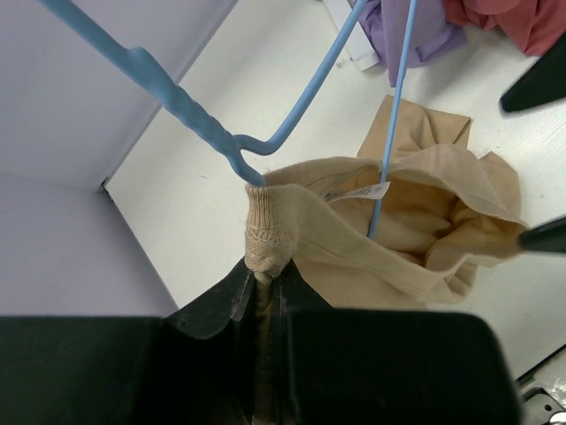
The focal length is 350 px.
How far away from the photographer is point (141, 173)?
2.296 feet

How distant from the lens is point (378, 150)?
470 mm

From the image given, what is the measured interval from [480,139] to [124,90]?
1.984 ft

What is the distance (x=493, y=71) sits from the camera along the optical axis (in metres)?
0.419

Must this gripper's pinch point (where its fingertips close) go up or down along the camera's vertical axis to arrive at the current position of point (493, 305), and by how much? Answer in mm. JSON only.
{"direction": "down", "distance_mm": 83}

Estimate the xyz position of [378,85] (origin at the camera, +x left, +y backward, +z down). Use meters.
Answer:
(-0.139, -0.486, -0.188)

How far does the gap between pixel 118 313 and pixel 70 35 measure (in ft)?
1.458

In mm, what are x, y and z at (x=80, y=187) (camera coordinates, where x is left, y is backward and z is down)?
(430, -739, -67)

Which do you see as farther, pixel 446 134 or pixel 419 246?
pixel 446 134

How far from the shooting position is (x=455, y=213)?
25.4 cm

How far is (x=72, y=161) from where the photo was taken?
2.258 ft

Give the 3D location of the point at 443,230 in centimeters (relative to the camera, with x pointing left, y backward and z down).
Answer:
(-12.1, -25.5, 0.9)

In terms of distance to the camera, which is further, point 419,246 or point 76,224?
point 76,224

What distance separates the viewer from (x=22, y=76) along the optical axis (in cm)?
53.2

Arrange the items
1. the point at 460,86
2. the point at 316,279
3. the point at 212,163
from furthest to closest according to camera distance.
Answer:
the point at 212,163 → the point at 460,86 → the point at 316,279

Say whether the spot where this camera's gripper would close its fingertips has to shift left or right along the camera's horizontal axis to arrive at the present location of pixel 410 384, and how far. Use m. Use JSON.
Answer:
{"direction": "right", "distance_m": 0.017}

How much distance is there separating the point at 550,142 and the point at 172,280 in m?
0.589

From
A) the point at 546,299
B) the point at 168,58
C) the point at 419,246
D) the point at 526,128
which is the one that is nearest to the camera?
the point at 419,246

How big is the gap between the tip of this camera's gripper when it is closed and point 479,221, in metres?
0.182

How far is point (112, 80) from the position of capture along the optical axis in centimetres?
62.2

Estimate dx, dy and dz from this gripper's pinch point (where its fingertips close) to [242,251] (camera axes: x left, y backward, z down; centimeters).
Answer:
(5.4, -41.3, 3.6)

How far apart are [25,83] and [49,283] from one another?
1.041 feet

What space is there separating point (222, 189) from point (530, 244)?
49.1 cm

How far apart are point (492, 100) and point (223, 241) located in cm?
43.1

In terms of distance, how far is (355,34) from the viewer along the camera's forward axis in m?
0.490

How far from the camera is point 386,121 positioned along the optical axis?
0.468 metres

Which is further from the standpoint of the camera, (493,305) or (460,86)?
(460,86)
